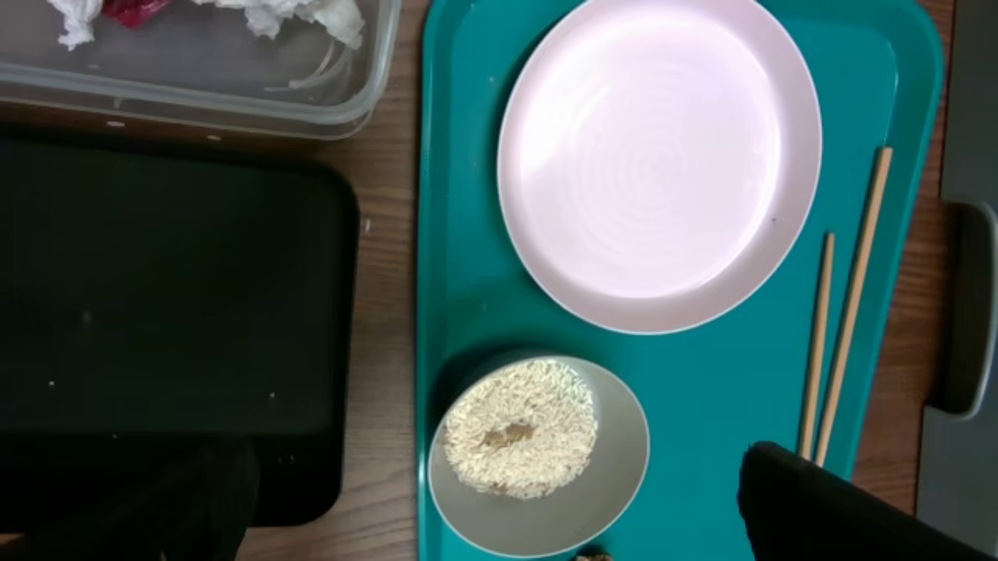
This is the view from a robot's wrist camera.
Between the rice located at (521, 421) and the plate located at (660, 165), my fingertips are closest to the rice.
Measured at the fingertips, my distance to the teal tray located at (714, 374) is 28 cm.
